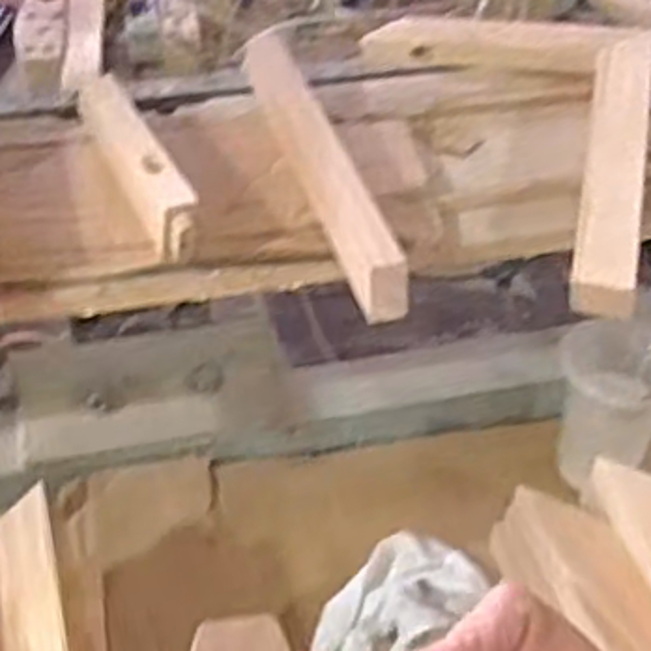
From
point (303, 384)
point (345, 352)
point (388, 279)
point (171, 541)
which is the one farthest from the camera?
point (345, 352)

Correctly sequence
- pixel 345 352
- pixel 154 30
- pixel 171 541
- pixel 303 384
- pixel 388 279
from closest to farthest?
1. pixel 388 279
2. pixel 171 541
3. pixel 303 384
4. pixel 154 30
5. pixel 345 352

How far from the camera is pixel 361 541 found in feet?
3.141

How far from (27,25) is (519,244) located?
0.800 metres

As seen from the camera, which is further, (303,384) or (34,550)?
(303,384)

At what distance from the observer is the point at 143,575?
0.895 m

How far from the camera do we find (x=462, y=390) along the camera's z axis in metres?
1.043

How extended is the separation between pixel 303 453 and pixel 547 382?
247 mm

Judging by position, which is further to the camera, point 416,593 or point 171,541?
point 171,541

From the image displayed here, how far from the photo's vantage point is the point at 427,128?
3.393ft

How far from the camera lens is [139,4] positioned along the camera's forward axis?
1403 millimetres

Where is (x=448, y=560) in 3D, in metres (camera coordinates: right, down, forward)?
(0.103, 0.197, 0.906)

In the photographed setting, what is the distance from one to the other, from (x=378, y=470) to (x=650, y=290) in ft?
3.947

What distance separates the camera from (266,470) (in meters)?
1.002

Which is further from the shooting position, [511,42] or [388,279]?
[511,42]

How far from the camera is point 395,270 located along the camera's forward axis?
779mm

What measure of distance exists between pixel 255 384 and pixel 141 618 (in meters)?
0.254

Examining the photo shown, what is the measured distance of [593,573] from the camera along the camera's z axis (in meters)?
0.739

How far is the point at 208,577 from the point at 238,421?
0.159m

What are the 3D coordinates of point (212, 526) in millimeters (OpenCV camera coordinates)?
(-100, 177, 944)

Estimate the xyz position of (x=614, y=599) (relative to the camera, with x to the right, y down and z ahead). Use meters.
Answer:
(0.193, 0.183, 0.725)

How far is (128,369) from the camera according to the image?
1.008 metres

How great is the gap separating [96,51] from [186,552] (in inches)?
29.22
